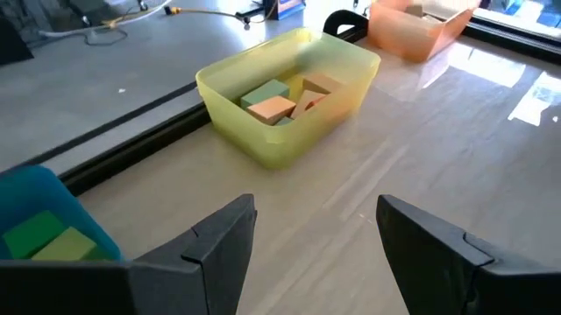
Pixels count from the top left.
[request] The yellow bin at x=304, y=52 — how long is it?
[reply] around 0.21 m
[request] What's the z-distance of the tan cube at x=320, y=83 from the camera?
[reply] 0.38 m, roughly.
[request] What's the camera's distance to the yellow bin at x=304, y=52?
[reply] About 0.40 m.
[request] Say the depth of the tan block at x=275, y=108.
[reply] Close to 0.33 m.
